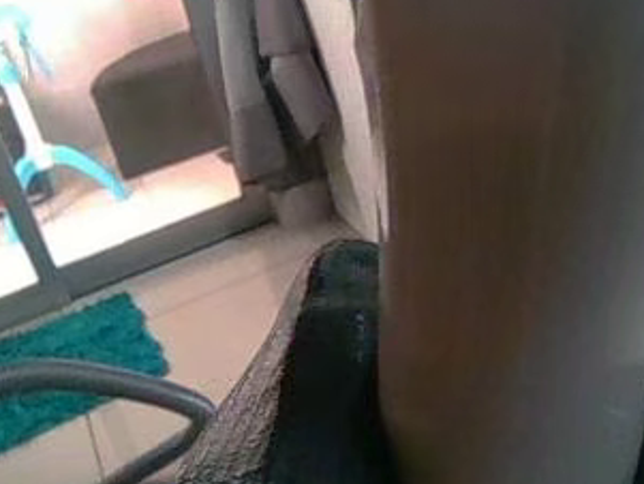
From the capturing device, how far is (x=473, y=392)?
6.2 cm

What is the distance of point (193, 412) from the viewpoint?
1067 millimetres

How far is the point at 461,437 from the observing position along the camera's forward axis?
6.4 centimetres

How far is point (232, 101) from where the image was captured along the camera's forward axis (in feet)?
4.864

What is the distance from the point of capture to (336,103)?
145.6 cm

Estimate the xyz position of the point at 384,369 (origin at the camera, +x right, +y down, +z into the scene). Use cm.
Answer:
(0.5, 0.9, 6.5)

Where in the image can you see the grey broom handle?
(570, 123)

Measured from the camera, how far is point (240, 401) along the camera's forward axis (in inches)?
2.98

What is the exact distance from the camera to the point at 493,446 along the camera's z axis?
0.210ft

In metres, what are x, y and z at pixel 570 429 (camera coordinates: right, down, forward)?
(0.018, 0.014, 0.063)

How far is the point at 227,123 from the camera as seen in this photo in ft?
4.998
